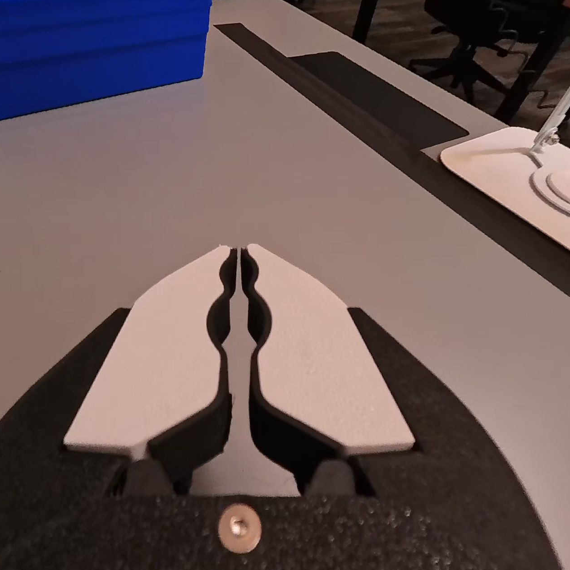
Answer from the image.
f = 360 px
The nearer to the camera, of point [117, 223] and point [479, 183], is point [117, 223].
The nearer to the camera, of point [555, 513] and point [502, 253], is point [555, 513].
The nearer to the camera, of point [88, 341] and point [526, 367], is point [88, 341].
The estimated depth of point [325, 188] from the camera is 33.7 centimetres.
